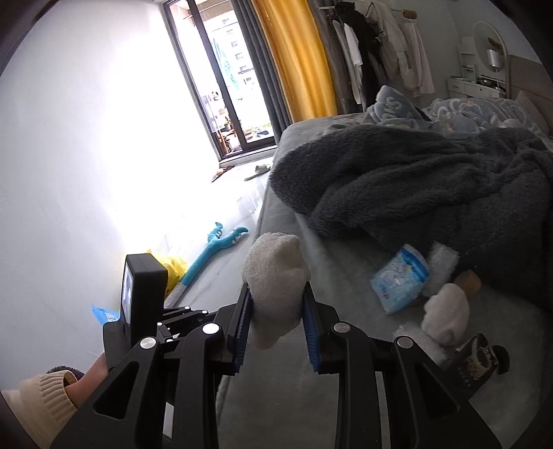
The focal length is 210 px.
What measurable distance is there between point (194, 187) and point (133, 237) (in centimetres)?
83.7

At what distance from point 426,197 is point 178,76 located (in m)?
2.33

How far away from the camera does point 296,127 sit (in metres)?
1.01

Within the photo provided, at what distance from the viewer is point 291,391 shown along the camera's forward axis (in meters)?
0.17

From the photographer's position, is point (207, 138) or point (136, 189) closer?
point (136, 189)

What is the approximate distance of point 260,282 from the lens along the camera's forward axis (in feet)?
0.35

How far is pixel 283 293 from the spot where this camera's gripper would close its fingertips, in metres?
0.03

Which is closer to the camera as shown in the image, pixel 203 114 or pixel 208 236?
pixel 208 236

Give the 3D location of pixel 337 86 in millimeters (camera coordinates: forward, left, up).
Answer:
(1414, -510, 1222)

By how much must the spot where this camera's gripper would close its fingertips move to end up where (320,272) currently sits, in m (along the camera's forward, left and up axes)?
(0.157, -0.060, -0.018)

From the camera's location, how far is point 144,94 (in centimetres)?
111.1

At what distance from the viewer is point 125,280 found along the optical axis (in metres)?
0.15

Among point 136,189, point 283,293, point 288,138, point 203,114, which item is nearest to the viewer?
point 283,293

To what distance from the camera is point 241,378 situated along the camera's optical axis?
20.3 centimetres

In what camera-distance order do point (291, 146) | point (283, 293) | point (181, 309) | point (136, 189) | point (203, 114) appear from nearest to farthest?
point (283, 293) < point (181, 309) < point (291, 146) < point (136, 189) < point (203, 114)

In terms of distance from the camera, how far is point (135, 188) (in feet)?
3.52

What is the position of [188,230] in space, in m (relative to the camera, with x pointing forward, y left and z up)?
(1.416, 0.621, 0.016)

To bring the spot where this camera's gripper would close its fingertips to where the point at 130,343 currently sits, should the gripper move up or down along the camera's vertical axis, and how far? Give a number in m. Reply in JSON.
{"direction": "down", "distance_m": 0.047}

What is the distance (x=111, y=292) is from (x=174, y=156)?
1.14 meters

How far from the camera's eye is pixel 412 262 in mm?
201

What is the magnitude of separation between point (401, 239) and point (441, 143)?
0.666 ft

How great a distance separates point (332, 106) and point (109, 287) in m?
2.08

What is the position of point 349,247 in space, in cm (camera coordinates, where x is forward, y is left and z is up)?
(32.0, -11.4, -2.4)

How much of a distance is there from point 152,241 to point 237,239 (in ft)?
1.83

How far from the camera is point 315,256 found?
1.022ft

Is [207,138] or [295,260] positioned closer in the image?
[295,260]

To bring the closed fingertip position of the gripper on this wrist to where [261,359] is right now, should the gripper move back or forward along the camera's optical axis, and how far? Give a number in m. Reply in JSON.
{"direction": "forward", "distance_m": 0.087}
